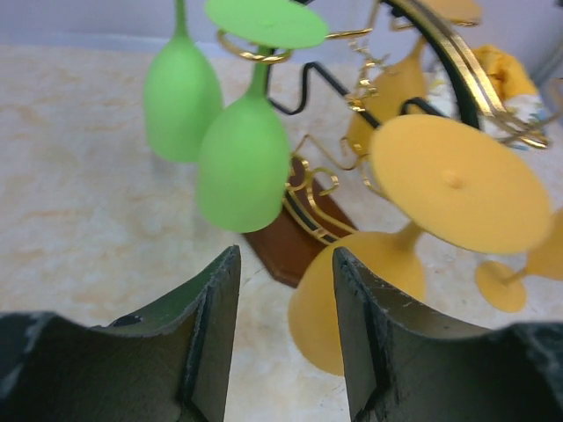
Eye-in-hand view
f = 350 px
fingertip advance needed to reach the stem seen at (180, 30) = 21.5cm
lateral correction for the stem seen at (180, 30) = Left
